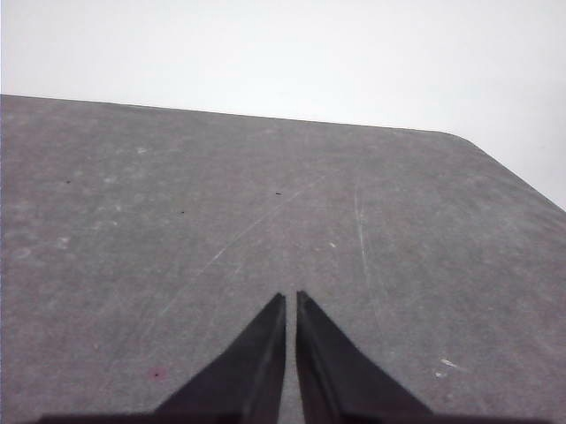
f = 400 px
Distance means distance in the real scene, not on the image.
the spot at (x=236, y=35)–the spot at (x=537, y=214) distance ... 19.6 inches
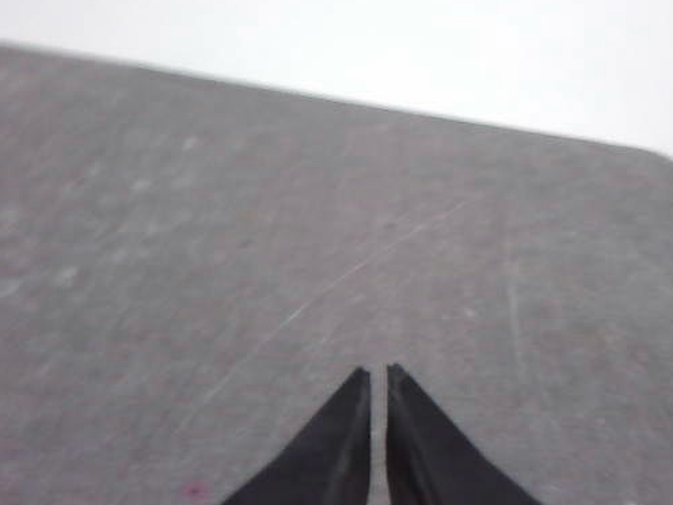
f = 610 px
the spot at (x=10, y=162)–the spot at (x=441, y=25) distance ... 17.1 inches
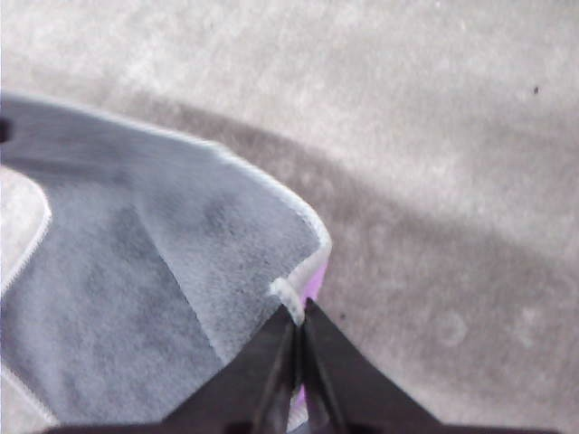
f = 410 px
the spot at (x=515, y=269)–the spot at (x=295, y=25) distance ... 8.1 inches
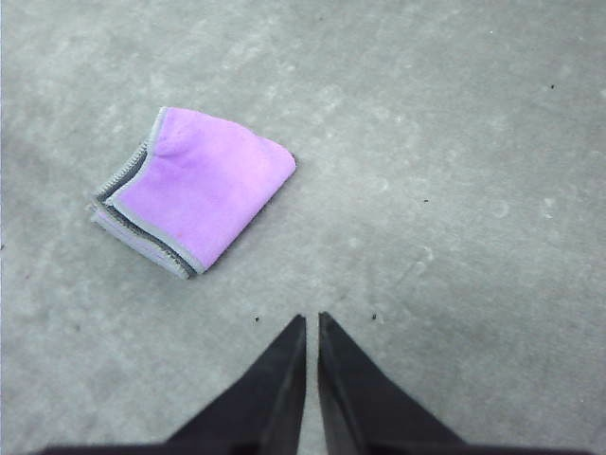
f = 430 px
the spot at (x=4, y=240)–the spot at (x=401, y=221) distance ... 12.5 inches
